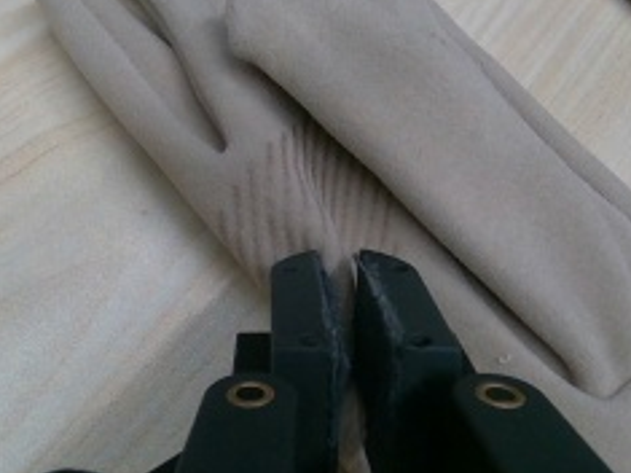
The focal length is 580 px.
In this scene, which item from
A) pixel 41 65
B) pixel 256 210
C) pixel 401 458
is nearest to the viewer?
pixel 401 458

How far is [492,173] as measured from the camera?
0.364 feet

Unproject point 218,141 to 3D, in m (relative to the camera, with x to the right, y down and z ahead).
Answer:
(-0.019, -0.018, 0.112)

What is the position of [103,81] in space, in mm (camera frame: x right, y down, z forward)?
(-43, -31, 117)

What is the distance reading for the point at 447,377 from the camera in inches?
2.98

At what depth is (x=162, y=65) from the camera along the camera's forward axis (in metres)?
0.12

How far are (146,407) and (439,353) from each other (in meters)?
0.06

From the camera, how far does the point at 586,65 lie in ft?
0.53

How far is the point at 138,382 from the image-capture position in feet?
0.34

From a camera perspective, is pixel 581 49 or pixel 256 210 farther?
pixel 581 49

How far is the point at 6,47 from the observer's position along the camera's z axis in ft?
0.43

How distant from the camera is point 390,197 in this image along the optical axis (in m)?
0.12

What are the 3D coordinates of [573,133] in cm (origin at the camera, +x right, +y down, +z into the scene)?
(6.4, -2.6, 15.0)

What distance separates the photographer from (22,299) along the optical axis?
0.11 m

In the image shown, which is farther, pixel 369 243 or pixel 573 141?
pixel 573 141

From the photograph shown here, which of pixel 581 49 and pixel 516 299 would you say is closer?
pixel 516 299

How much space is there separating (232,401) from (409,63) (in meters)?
0.07

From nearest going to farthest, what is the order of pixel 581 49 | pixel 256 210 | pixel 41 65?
pixel 256 210, pixel 41 65, pixel 581 49

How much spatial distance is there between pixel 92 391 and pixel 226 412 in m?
0.05

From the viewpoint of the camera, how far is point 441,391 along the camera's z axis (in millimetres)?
76

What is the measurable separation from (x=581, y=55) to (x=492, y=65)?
28 mm

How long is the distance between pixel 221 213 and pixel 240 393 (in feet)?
0.13

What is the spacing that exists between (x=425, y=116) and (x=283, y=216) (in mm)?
33
